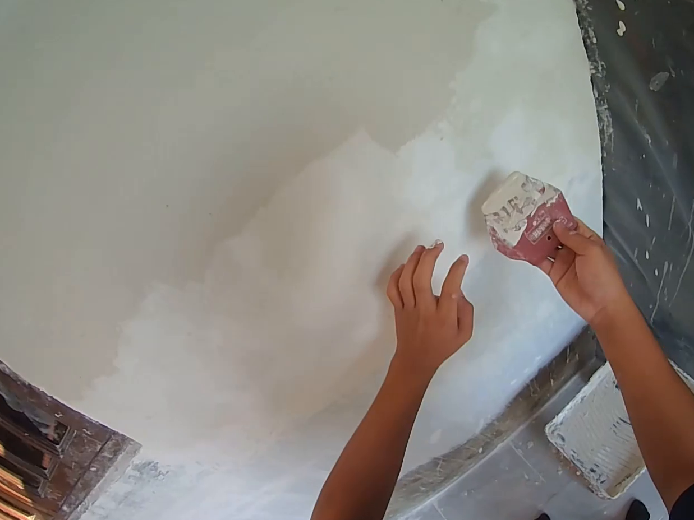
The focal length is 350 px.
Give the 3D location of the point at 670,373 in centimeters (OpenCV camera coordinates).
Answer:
(30.7, 11.2, 20.9)

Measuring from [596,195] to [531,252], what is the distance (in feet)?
1.102

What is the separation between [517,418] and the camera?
39.32 inches

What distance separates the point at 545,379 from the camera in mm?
916

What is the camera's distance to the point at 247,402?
1.428 ft

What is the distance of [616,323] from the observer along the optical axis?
25.9 centimetres

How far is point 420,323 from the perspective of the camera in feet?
1.223

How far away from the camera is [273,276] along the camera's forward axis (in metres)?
0.366

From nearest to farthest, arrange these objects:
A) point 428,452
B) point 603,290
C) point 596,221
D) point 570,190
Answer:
point 603,290, point 570,190, point 596,221, point 428,452

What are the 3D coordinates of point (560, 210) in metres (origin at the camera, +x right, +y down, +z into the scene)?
(0.236, -0.059, 0.331)

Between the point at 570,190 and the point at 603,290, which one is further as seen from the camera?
the point at 570,190

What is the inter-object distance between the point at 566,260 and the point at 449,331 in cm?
16.0

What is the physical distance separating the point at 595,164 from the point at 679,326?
1.535 feet

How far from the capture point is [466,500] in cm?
104.0

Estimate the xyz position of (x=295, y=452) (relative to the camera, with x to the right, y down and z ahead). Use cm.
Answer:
(-10.4, 33.8, 54.0)

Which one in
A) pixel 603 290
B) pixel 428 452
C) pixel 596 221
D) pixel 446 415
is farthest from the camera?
pixel 428 452

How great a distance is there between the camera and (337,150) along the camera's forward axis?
0.325 meters

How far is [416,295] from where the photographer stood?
35.8cm

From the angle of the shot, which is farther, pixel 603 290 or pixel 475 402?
pixel 475 402

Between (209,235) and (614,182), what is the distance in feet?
2.179

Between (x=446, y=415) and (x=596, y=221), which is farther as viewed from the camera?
(x=446, y=415)

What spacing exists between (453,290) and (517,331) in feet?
1.355

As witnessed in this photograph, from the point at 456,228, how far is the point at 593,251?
0.189m
